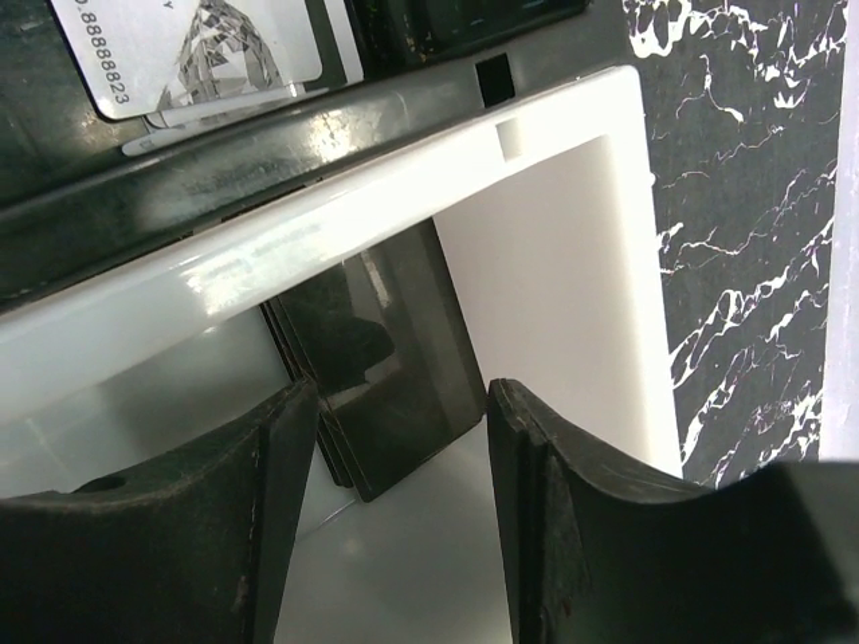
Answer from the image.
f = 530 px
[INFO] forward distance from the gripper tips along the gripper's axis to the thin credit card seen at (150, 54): 3.8cm
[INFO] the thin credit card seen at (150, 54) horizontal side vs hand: left
